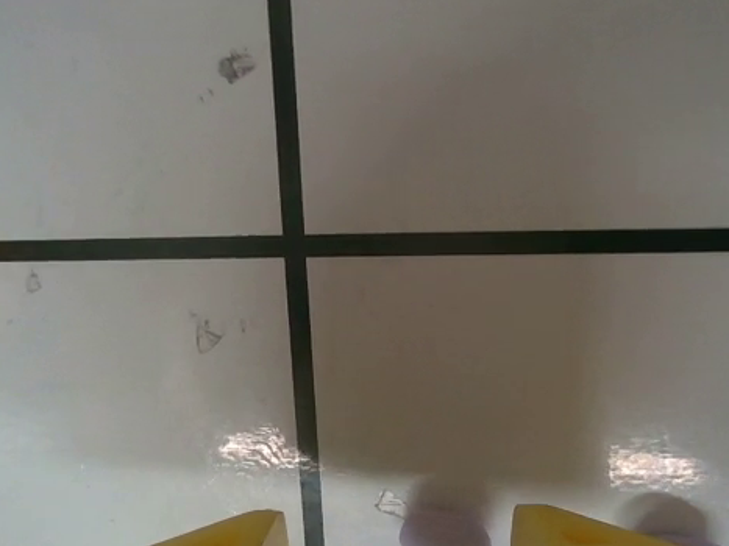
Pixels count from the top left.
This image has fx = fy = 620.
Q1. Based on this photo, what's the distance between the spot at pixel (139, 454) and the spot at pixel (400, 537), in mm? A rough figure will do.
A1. It comes to 54 millimeters.

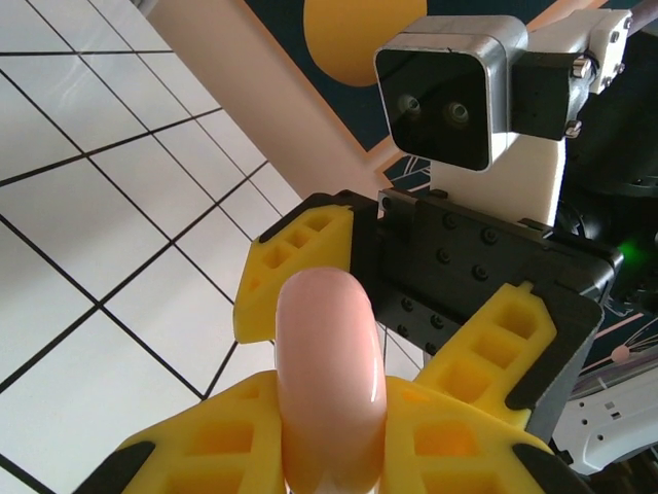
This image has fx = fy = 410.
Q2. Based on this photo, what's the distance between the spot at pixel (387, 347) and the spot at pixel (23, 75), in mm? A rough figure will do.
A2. It comes to 506 millimeters.

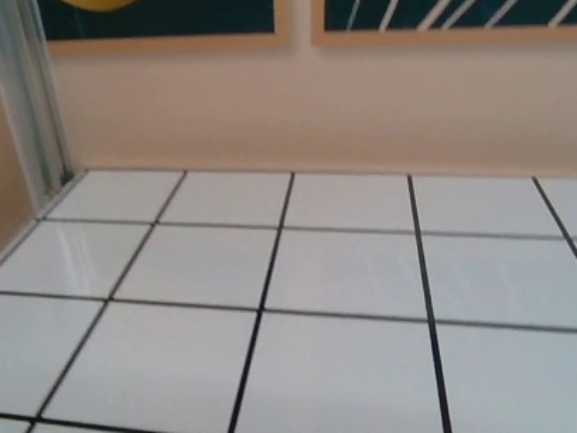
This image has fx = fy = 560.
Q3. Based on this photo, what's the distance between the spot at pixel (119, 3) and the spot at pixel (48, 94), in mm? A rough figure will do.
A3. It comes to 115 millimeters.

